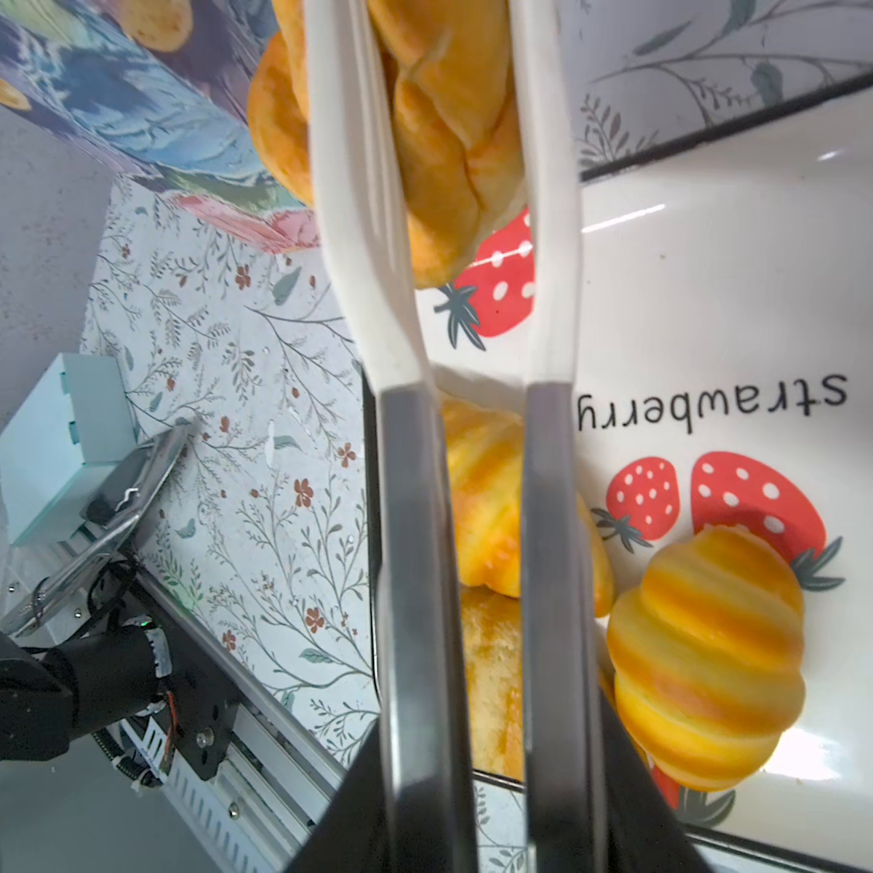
- true width of the glossy croissant at column 705, row 634: 0.064 m.
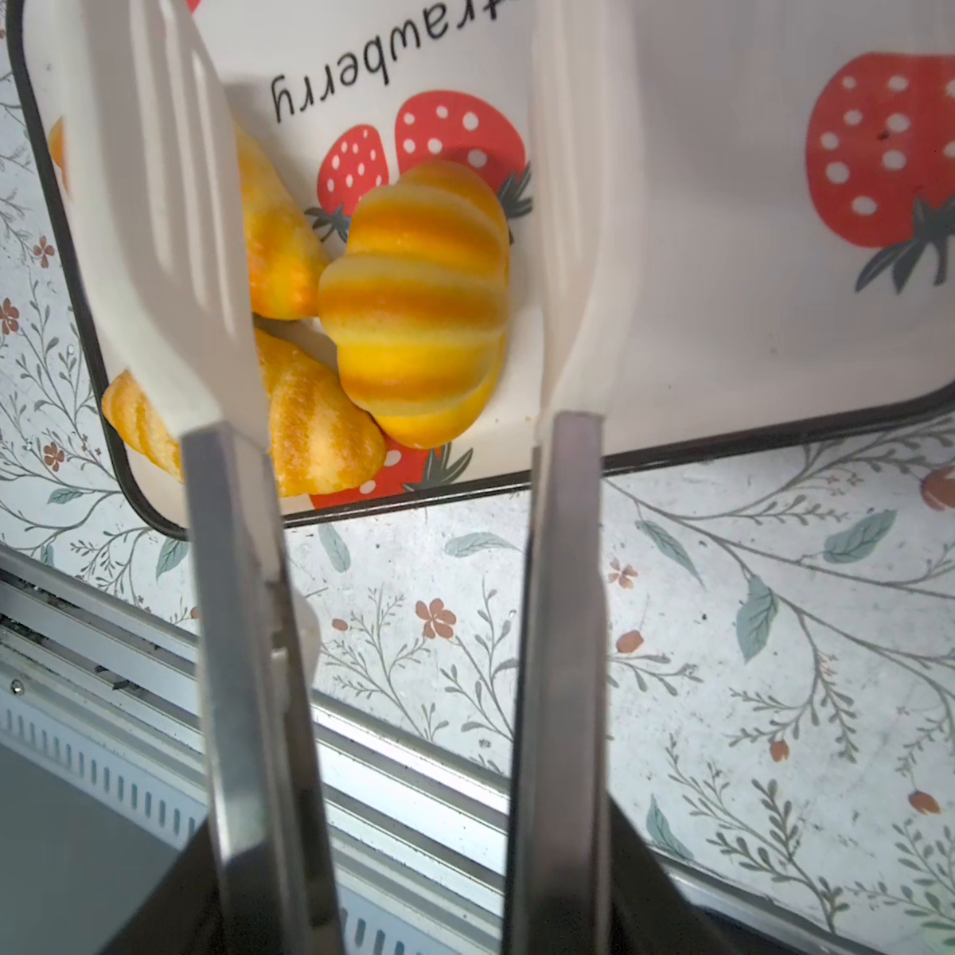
- true width of the croissant at column 415, row 286: 0.063 m.
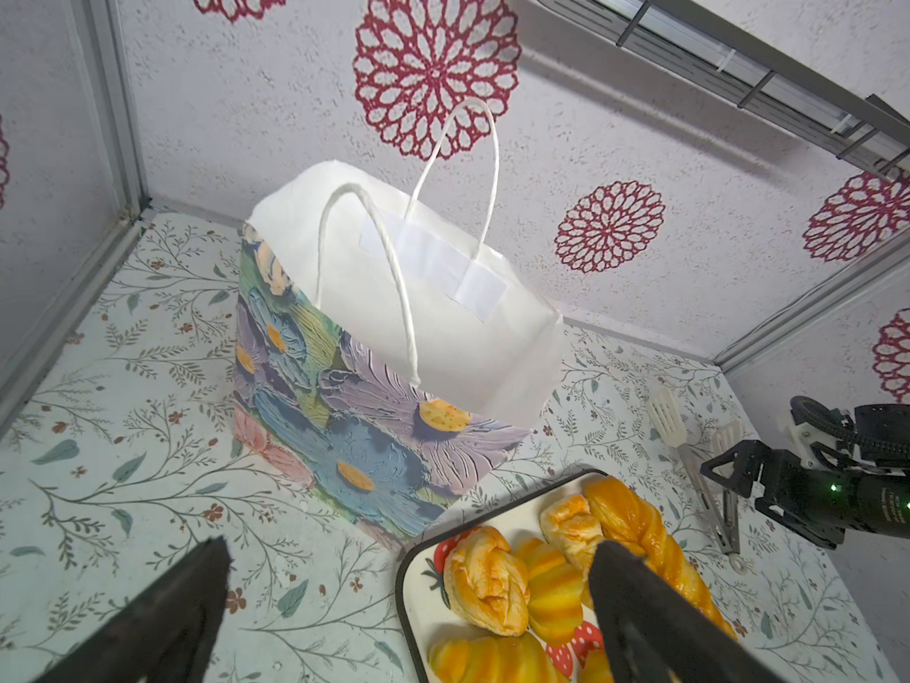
- true width of the pale plaited pastry at column 484, row 571: 0.083 m.
